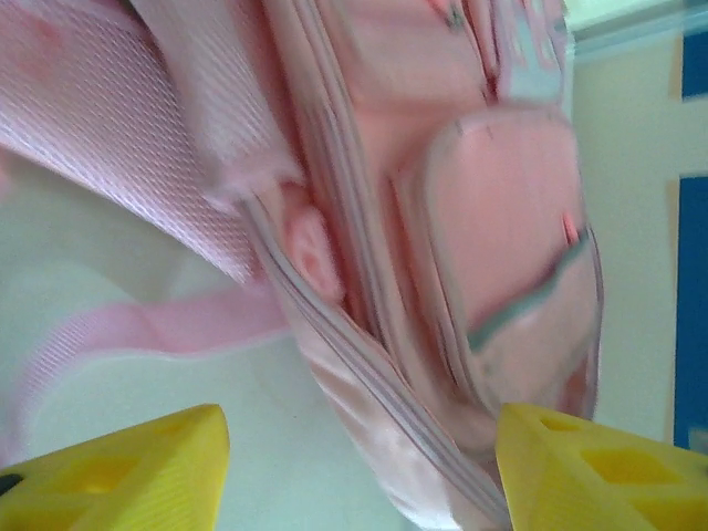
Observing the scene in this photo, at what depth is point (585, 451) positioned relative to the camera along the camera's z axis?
0.228 ft

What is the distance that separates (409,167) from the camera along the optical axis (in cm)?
17.6

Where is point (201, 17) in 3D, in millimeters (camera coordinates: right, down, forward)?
(-43, -70, 121)

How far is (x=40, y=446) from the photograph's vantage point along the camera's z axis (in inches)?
5.55

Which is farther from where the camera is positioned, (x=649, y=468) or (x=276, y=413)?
(x=276, y=413)

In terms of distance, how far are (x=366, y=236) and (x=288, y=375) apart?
0.11 m

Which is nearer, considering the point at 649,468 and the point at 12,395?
the point at 649,468

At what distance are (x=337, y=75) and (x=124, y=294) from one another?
0.11 m

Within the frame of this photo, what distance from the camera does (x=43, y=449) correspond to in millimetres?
142

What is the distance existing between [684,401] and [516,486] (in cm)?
63.8

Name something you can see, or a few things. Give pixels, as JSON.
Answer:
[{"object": "bag", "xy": [498, 221]}]

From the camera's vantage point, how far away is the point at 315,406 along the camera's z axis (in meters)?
0.24

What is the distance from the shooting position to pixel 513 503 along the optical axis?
0.09 m

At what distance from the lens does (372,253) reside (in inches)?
5.93

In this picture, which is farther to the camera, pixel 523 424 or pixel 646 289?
pixel 646 289

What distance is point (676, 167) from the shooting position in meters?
0.60

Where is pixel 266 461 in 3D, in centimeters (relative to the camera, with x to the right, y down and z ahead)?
(-4.3, 9.6, 21.2)

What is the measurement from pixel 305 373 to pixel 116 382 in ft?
0.32
